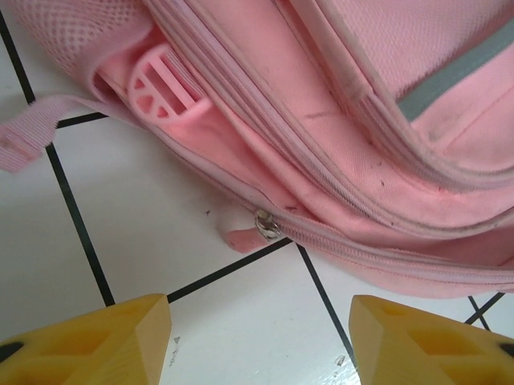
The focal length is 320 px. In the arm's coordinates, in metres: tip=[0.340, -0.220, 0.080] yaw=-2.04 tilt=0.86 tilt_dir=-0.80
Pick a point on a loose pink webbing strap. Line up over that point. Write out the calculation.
Loose pink webbing strap: pixel (28, 136)
Spot straight below the gripper: (210, 307)
Gap right in the picture ≈ -0.091 m
Gap up in the picture ≈ 0.075 m
Picture right, in the arm's axes = (cos(yaw), sin(yaw)) = (cos(-2.04), sin(-2.04)) = (-0.452, -0.892)
Picture up, in the arm's axes = (-sin(yaw), cos(yaw)) = (0.892, -0.452)
Move = gap right × picture right + gap up × picture up = -0.091 × (-0.452, -0.892) + 0.075 × (0.892, -0.452) = (0.108, 0.047) m
Target = tip + move = (0.340, -0.220) + (0.108, 0.047) = (0.448, -0.173) m
Length of the move = √(0.108² + 0.047²) = 0.118 m
Lined up to begin with (within 0.02 m)? 0.118 ≥ 0.02, so no
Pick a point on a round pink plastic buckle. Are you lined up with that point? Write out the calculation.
Round pink plastic buckle: pixel (161, 84)
Spot straight below the gripper: (210, 307)
Gap right in the picture ≈ -0.035 m
Gap up in the picture ≈ 0.087 m
Picture right, in the arm's axes = (cos(yaw), sin(yaw)) = (cos(-2.04), sin(-2.04)) = (-0.452, -0.892)
Picture up, in the arm's axes = (-sin(yaw), cos(yaw)) = (0.892, -0.452)
Move = gap right × picture right + gap up × picture up = -0.035 × (-0.452, -0.892) + 0.087 × (0.892, -0.452) = (0.093, -0.008) m
Target = tip + move = (0.340, -0.220) + (0.093, -0.008) = (0.433, -0.228) m
Length of the move = √(0.093² + (-0.008)²) = 0.093 m
Lined up (within 0.02 m)? 0.093 ≥ 0.02, so no
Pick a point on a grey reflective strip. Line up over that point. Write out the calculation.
Grey reflective strip: pixel (458, 72)
Spot straight below the gripper: (210, 307)
Gap right in the picture ≈ 0.087 m
Gap up in the picture ≈ 0.098 m
Picture right, in the arm's axes = (cos(yaw), sin(yaw)) = (cos(-2.04), sin(-2.04)) = (-0.452, -0.892)
Picture up, in the arm's axes = (-sin(yaw), cos(yaw)) = (0.892, -0.452)
Move = gap right × picture right + gap up × picture up = 0.087 × (-0.452, -0.892) + 0.098 × (0.892, -0.452) = (0.048, -0.122) m
Target = tip + move = (0.340, -0.220) + (0.048, -0.122) = (0.388, -0.342) m
Length of the move = √(0.048² + (-0.122)²) = 0.131 m
Lined up to begin with (within 0.02 m)? 0.131 ≥ 0.02, so no
